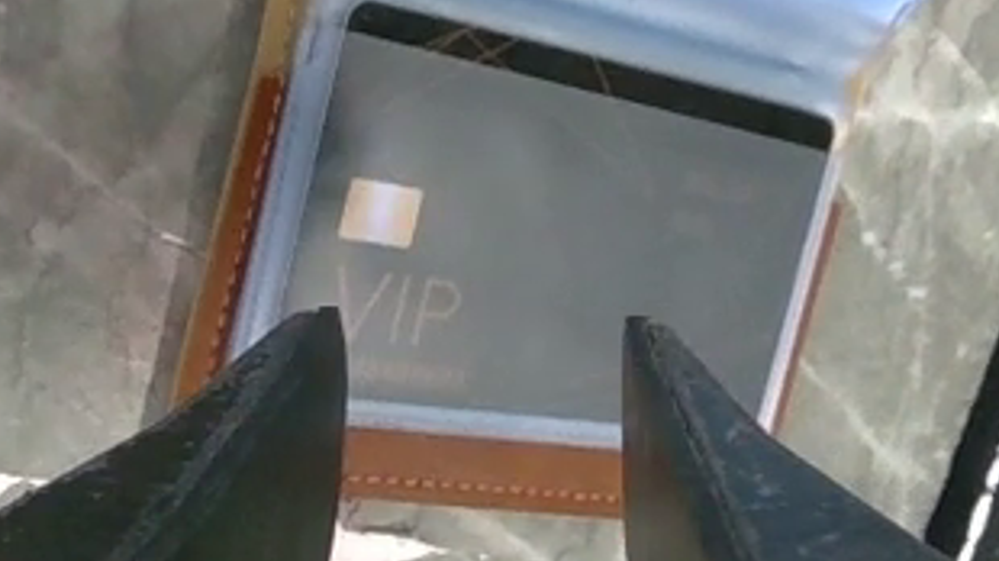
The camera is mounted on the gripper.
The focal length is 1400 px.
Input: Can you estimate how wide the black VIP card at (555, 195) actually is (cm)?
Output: ~5.4 cm.
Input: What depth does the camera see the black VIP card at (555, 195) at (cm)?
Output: ~20.3 cm.
